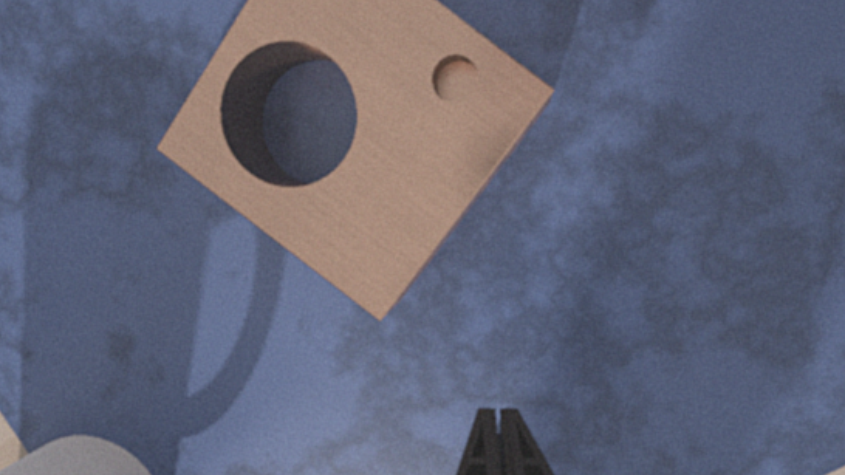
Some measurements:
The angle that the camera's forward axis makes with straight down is 12 degrees.
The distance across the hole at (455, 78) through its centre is 1.4 cm.
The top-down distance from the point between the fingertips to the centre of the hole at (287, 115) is 9.9 cm.
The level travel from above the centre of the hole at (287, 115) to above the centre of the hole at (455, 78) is 5.2 cm.
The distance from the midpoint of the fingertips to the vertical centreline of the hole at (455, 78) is 8.5 cm.
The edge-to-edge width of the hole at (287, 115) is 4.3 cm.
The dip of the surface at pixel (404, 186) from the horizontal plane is 0 degrees.
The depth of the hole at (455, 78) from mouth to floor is 1.0 cm.
